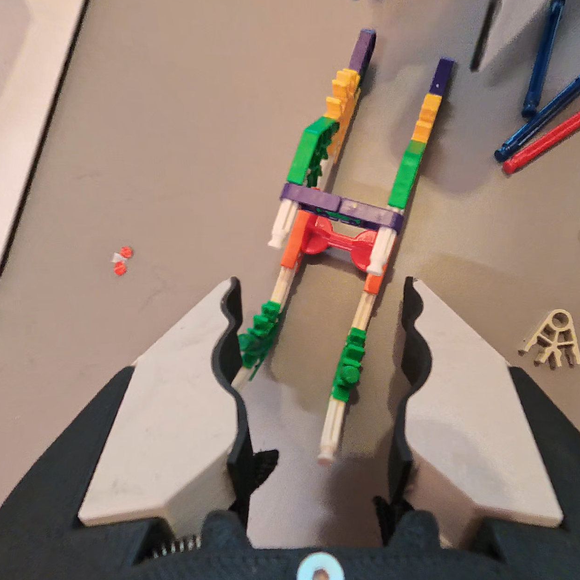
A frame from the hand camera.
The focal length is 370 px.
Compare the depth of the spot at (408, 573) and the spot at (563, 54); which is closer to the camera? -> the spot at (408, 573)
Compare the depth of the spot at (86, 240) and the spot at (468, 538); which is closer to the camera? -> the spot at (468, 538)
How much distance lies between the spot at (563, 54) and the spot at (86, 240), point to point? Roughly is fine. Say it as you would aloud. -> ten inches
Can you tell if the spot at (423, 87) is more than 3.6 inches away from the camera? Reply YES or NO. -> YES
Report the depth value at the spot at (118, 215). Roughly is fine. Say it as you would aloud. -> eight inches
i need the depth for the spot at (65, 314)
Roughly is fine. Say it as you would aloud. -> eight inches
